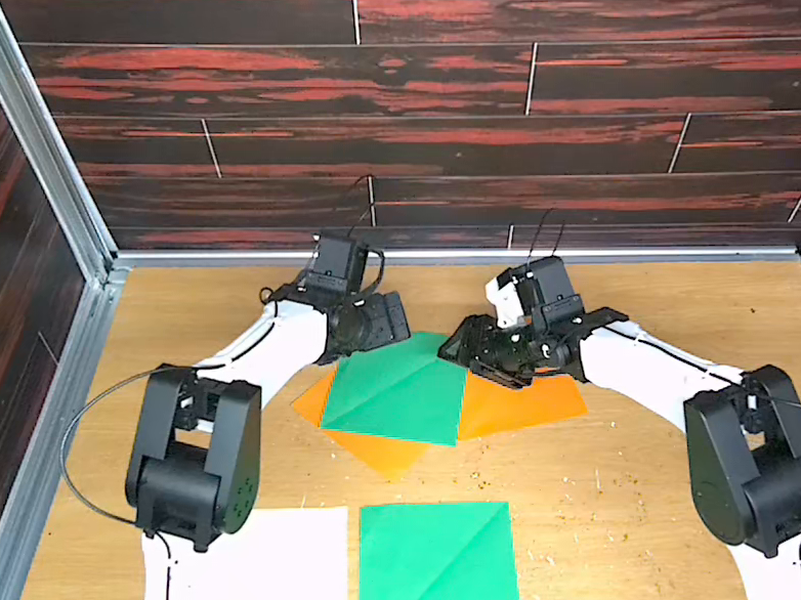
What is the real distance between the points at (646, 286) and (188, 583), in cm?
84.6
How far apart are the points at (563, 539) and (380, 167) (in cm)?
58.8
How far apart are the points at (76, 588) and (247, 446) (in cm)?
45.0
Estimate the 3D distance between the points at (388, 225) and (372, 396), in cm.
30.9
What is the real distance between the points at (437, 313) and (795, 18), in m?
0.616
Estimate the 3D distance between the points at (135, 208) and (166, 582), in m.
0.743
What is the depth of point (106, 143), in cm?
108.8
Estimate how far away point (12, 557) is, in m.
0.947
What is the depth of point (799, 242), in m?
1.275
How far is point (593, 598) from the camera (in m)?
0.886
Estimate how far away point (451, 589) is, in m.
0.892
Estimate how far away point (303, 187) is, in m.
1.142
